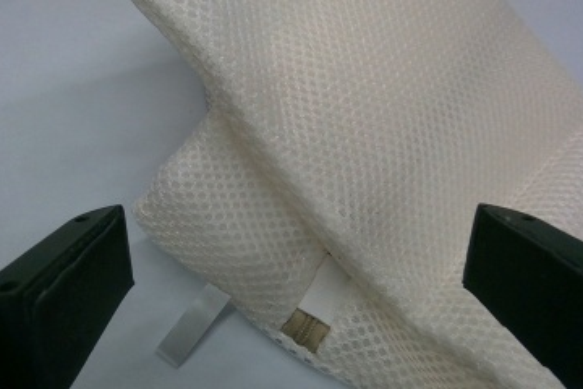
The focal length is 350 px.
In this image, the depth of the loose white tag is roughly fourteen centimetres.
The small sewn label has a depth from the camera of fifteen centimetres.
